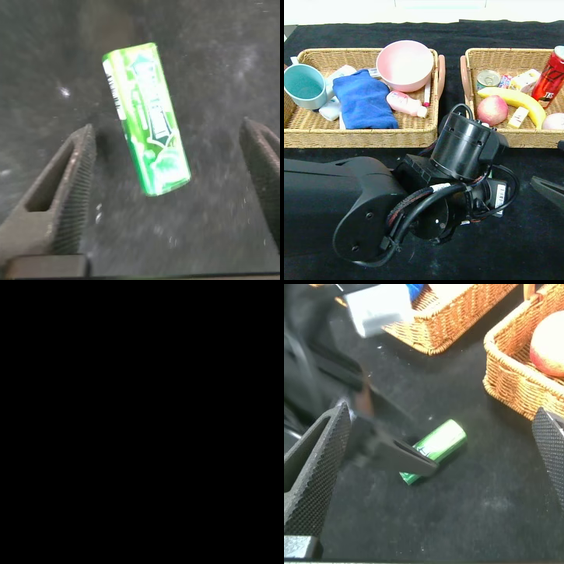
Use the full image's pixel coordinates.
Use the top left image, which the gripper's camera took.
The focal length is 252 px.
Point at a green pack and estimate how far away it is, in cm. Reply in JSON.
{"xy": [145, 116], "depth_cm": 13.7}
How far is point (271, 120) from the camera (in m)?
0.194
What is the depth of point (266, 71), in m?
0.188
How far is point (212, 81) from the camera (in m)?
0.171
